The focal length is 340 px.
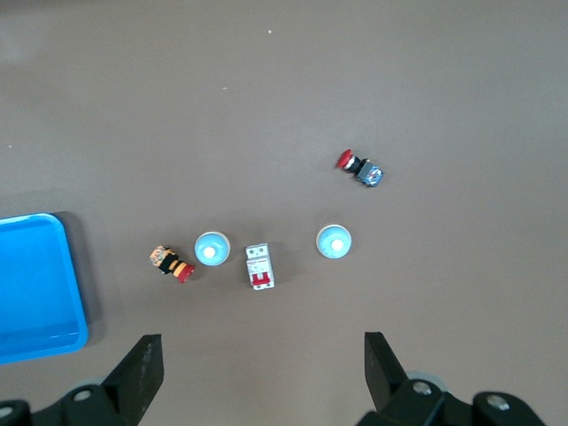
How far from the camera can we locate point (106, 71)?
612 millimetres

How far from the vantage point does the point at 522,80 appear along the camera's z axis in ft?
2.047

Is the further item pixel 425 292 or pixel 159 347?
pixel 425 292

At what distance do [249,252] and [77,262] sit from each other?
1.099 feet

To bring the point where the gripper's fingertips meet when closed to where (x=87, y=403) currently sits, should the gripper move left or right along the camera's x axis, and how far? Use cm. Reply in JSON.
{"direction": "left", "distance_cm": 4.7}

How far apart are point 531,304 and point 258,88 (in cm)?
67.1

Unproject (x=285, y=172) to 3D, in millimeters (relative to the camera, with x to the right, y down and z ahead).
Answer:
(-1, -77, 636)

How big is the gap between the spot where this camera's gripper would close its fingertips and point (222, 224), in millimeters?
494

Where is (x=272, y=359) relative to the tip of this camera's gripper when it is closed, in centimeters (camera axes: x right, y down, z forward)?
(-1.5, 22.7, 51.0)

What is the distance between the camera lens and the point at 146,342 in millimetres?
138

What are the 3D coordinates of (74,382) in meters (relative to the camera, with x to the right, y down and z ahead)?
(-0.419, 0.332, 0.672)

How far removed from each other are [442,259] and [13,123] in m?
0.836

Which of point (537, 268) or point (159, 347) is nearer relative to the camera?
point (159, 347)

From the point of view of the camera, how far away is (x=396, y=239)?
652mm

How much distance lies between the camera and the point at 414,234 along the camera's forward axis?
0.651 metres

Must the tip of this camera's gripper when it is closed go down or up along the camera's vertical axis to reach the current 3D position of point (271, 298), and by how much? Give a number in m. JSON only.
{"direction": "down", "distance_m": 0.102}

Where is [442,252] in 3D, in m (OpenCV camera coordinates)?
(0.300, 0.073, 0.656)

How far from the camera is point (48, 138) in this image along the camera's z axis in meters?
0.623

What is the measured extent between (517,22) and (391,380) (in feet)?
2.450

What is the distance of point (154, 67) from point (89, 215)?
297 millimetres

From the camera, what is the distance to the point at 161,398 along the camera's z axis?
680mm

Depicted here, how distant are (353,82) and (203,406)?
69.0cm

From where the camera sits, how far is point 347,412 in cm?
68.9

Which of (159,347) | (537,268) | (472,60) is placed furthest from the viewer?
(537,268)

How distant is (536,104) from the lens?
24.76 inches

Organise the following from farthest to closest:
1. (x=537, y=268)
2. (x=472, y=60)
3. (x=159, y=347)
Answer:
(x=537, y=268)
(x=472, y=60)
(x=159, y=347)
